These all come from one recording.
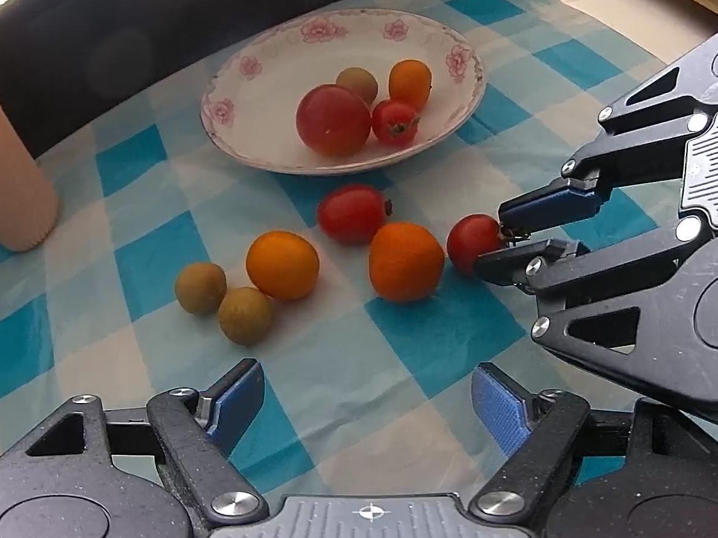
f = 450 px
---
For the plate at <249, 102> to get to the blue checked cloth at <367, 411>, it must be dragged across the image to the right.
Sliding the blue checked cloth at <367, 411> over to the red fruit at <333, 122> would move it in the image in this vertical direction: up.
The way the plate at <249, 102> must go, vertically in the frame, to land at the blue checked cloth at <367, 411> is down.
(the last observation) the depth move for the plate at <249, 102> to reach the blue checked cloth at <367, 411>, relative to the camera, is closer
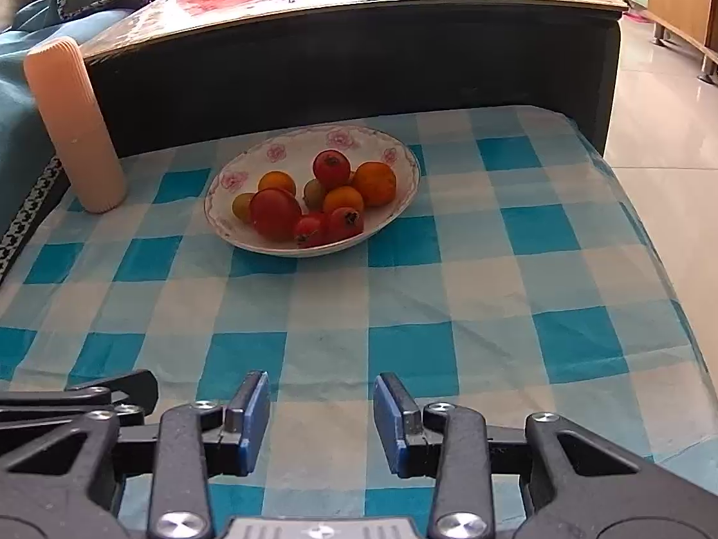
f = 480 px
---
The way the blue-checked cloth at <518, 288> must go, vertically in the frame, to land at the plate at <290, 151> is up.
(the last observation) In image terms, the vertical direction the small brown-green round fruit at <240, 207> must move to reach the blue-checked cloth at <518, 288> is down.
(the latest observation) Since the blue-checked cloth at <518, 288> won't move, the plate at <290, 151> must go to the right in the image to meet it.
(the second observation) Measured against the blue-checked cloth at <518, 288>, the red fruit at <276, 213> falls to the left in the image.
